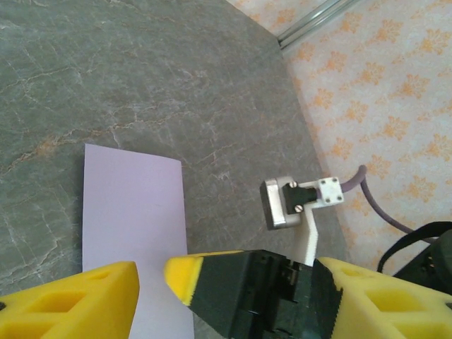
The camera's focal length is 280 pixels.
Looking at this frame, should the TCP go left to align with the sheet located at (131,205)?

Yes.

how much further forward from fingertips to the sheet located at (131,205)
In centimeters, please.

Approximately 13.6 cm.

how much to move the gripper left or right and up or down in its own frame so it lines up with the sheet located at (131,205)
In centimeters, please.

Left by 8.4 cm, then down by 6.2 cm.

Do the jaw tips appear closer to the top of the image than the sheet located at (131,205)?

No.

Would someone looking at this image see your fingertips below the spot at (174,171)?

Yes.

